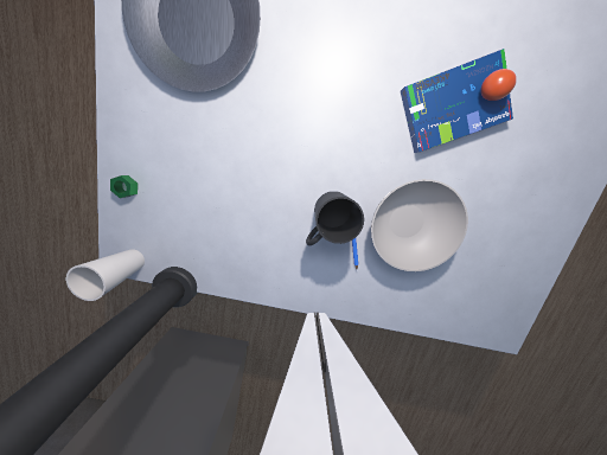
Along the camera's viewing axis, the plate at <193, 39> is 38.4 cm out.
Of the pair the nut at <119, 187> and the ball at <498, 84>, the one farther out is the nut.
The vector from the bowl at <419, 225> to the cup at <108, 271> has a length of 58.5 cm.
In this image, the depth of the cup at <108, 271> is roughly 39.5 cm.
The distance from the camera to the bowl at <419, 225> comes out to 45.2 cm.
